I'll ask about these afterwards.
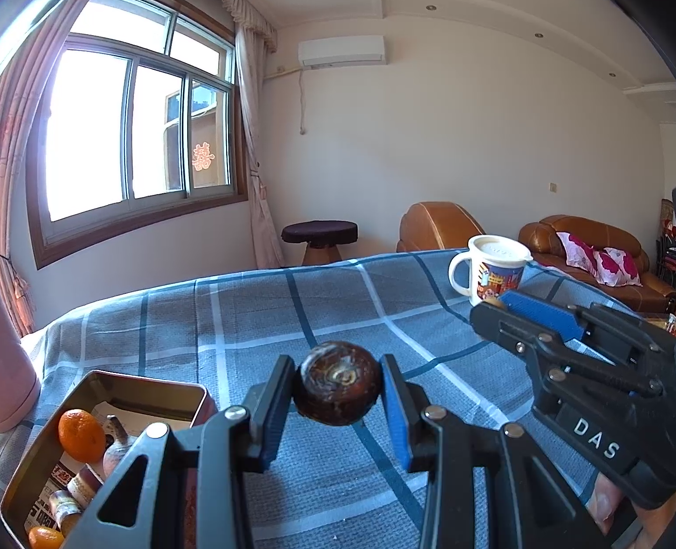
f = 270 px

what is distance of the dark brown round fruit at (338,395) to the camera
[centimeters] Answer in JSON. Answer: {"value_cm": 9.7}
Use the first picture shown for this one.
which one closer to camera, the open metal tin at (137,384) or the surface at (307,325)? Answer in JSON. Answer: {"value": "open metal tin at (137,384)"}
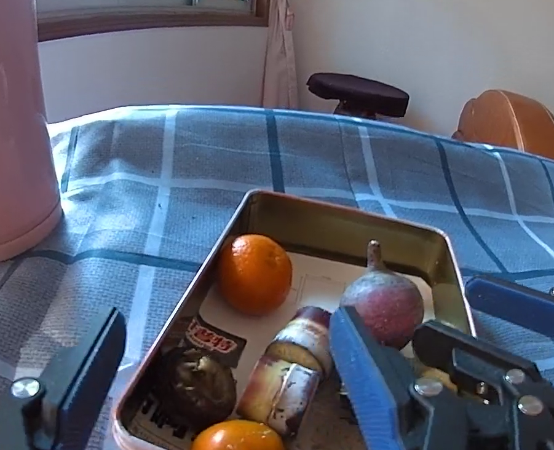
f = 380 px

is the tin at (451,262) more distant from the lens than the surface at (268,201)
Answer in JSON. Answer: {"value": false}
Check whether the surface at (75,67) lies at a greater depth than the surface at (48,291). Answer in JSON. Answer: {"value": true}
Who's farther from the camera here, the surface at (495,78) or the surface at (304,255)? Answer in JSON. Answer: {"value": "surface at (495,78)"}
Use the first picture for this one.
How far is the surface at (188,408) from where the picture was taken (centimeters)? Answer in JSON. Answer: {"value_cm": 17.8}
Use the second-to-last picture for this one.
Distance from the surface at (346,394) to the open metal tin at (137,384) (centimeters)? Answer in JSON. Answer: {"value_cm": 19.6}
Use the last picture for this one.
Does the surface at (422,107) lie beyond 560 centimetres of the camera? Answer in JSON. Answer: {"value": false}
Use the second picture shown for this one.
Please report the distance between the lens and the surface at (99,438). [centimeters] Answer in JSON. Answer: {"value_cm": 13.9}
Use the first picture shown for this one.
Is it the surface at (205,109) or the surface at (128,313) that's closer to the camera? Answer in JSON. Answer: {"value": "surface at (128,313)"}
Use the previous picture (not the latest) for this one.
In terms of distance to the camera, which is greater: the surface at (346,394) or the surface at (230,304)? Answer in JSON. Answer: {"value": "surface at (230,304)"}
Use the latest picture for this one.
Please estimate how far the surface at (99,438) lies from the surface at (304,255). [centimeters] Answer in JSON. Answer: {"value_cm": 19.2}
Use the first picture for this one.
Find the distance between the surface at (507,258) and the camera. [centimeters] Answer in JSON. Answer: {"value_cm": 31.3}
